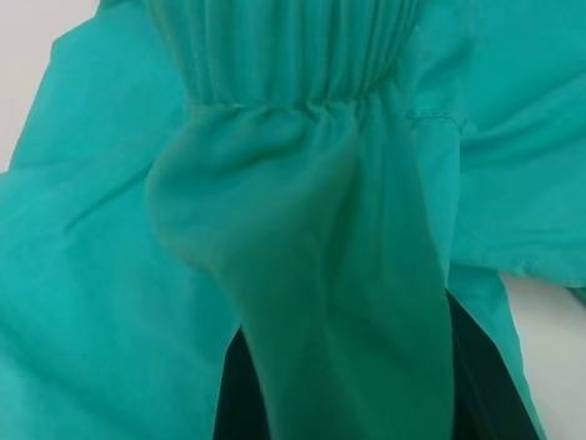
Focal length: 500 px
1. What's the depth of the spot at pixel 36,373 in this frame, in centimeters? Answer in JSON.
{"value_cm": 11.6}
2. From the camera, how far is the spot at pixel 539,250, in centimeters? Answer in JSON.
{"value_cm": 10.3}
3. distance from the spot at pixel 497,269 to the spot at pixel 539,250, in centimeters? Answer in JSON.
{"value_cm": 0.9}
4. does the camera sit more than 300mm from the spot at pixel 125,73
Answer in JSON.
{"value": false}
